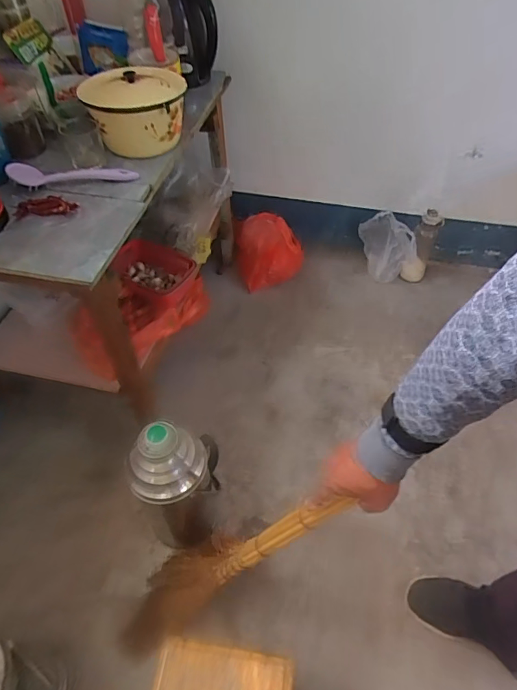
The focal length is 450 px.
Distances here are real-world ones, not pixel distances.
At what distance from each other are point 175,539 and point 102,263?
2.166 ft

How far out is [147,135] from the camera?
0.85 m

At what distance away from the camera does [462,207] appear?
4.861 ft

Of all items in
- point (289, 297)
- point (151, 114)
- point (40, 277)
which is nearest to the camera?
point (40, 277)

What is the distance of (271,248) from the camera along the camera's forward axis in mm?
1506

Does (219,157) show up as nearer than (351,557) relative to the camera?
No

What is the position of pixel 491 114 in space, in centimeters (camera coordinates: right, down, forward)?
(59.7, -59.0, 114.7)

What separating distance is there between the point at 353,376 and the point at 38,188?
0.91 metres

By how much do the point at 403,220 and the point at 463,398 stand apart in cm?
118.6

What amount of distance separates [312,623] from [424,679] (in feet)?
0.75

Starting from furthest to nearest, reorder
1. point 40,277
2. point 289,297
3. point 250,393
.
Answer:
1. point 289,297
2. point 250,393
3. point 40,277

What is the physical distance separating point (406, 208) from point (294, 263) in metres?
0.41

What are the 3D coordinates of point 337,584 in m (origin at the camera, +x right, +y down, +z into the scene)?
(0.169, 0.509, 0.953)

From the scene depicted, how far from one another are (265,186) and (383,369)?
0.72 metres

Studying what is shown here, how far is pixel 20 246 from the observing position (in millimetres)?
730

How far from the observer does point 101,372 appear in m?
0.97

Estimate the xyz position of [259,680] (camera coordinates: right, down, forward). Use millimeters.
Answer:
(1, 467, 624)

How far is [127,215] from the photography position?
2.571 ft

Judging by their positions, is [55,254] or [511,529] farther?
[511,529]

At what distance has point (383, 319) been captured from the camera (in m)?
1.57

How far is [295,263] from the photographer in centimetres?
153.5

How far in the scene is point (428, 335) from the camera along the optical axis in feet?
5.29

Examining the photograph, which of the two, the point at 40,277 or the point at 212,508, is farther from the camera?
the point at 212,508
